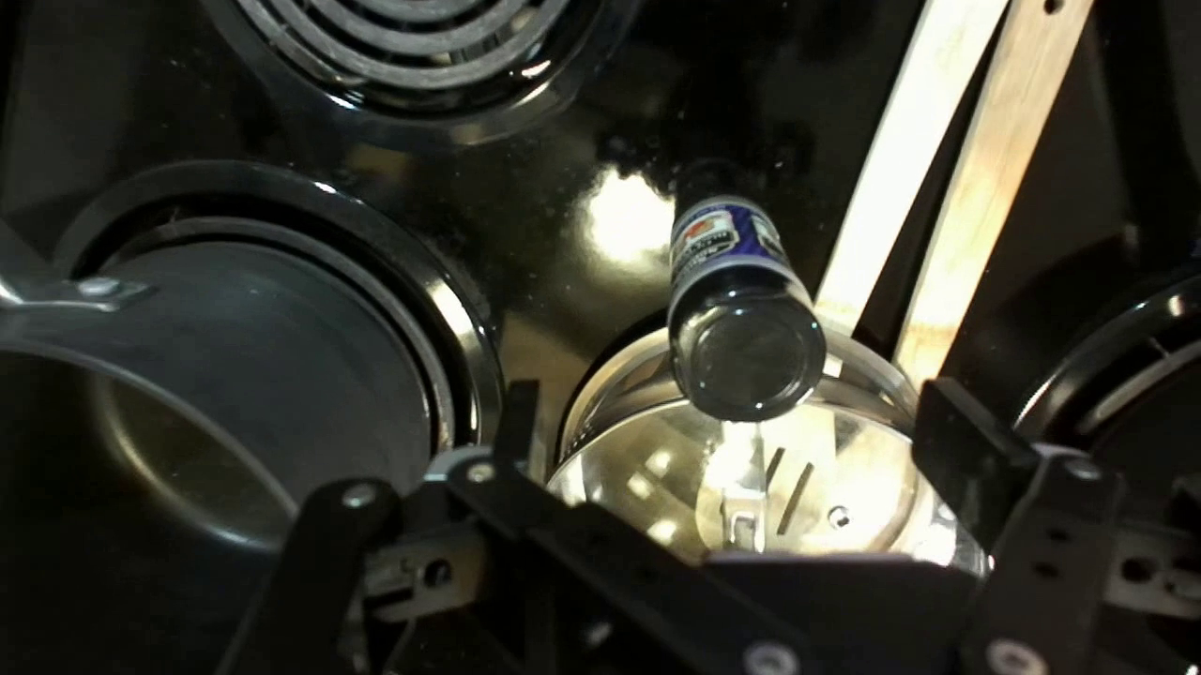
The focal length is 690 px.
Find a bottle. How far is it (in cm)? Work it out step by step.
Pixel: (748, 340)
Endpoints: (672, 293), (808, 293)
Apparent span = 808 - 672 = 136 px
Real span ≈ 3.9 cm
Distance = focal length * real span / apparent span = 690 * 3.9 / 136 = 19.8 cm
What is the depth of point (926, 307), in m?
0.287
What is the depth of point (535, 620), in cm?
9.9
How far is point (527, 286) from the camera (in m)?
0.313
